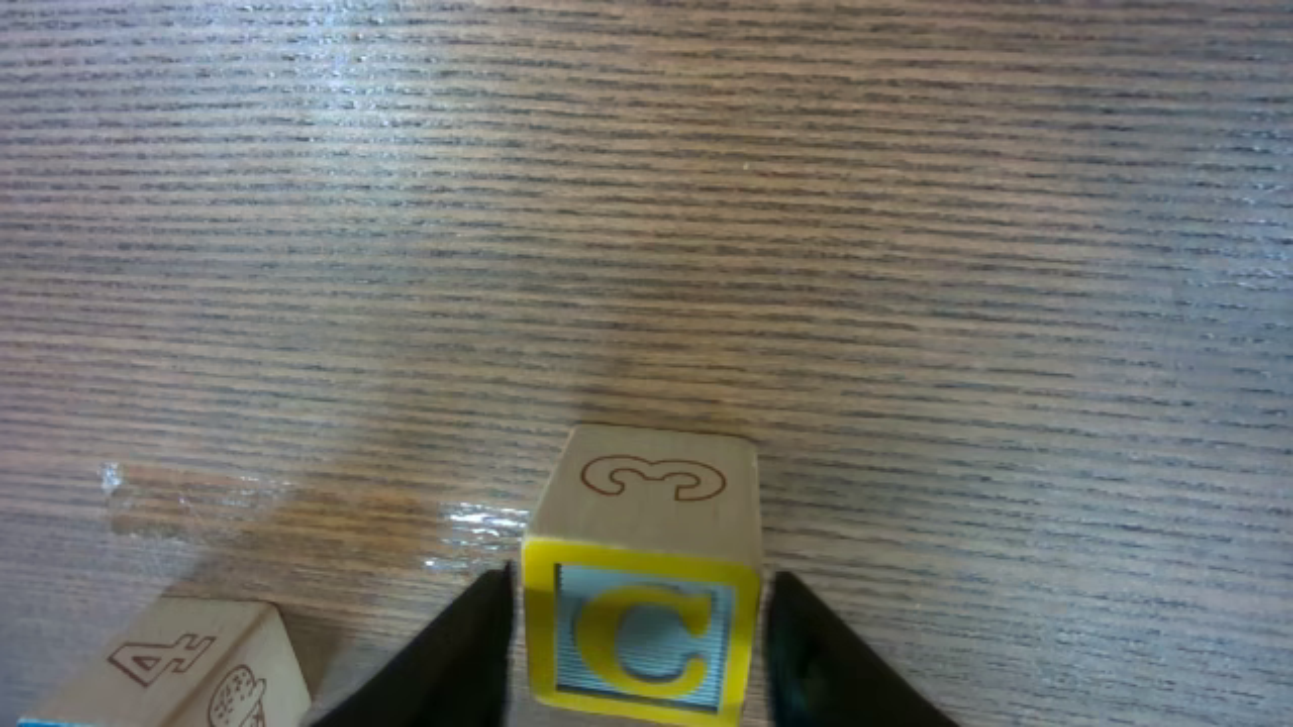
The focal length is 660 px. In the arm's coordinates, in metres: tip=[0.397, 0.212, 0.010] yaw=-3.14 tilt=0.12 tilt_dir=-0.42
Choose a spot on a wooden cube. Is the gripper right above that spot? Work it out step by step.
Wooden cube: pixel (643, 544)
Going straight down, the gripper lands at: (639, 602)
Offset right in the picture: about 0.002 m
Offset up in the picture: about 0.017 m
Picture right, in the arm's axes = (cos(yaw), sin(yaw)) = (cos(-3.14), sin(-3.14)) = (-1.000, -0.002)
Picture up, in the arm's axes = (-sin(yaw), cos(yaw)) = (0.002, -1.000)
Move = offset right * picture right + offset up * picture up = 0.002 * (-1.000, -0.002) + 0.017 * (0.002, -1.000) = (-0.002, -0.017) m
New position = tip + move = (0.397, 0.212) + (-0.002, -0.017) = (0.395, 0.195) m
Distance to move = sqrt((-0.002)^2 + (-0.017)^2) = 0.017 m
Lined up (within 0.02 m)? 0.017 < 0.02, so yes
